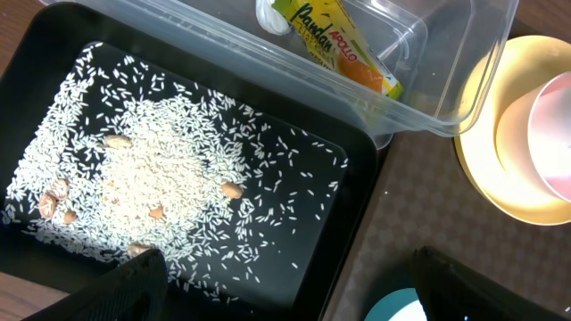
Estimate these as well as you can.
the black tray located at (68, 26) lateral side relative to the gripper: left
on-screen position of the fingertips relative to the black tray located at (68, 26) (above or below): below
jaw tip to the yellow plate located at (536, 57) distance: 36 cm
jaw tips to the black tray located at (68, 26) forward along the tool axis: 17 cm
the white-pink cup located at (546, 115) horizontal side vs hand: right
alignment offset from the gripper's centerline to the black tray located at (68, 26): left: 17 cm, up: 7 cm
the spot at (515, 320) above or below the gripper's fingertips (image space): below
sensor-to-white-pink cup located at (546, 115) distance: 28 cm
